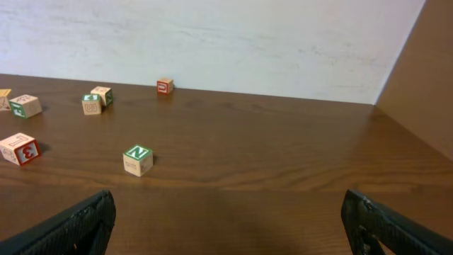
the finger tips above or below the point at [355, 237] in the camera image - above
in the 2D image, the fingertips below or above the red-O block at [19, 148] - below
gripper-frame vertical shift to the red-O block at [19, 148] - 0.082 m down
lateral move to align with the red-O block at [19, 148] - 0.276 m left
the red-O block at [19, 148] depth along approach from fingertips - 0.191 m
